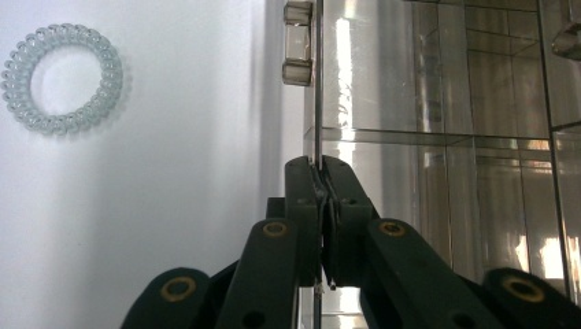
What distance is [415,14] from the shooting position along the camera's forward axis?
182 mm

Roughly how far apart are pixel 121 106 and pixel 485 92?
0.691 ft

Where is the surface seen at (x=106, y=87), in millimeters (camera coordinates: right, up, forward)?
(-89, 37, 143)

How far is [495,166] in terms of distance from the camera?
7.09 inches

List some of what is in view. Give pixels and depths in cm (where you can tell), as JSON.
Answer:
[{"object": "small clear hinge block", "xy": [298, 41]}, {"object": "case", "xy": [439, 103], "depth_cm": 17.9}, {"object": "hair ring", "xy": [62, 78]}]

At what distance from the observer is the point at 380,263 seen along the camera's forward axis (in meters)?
0.06

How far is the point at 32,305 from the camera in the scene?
130 millimetres

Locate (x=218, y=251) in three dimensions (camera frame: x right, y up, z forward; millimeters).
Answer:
(-35, -43, 146)

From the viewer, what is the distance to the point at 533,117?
0.19 metres

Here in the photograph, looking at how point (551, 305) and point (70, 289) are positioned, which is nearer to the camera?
point (551, 305)

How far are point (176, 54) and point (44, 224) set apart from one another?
102mm

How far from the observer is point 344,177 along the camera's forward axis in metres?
0.09

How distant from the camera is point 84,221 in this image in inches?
5.42

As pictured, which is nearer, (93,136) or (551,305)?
(551,305)

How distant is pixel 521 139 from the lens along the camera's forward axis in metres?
0.18

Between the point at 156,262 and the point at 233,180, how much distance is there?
2.08 inches

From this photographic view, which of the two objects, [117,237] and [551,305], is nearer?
[551,305]

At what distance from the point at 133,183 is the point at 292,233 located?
107 mm
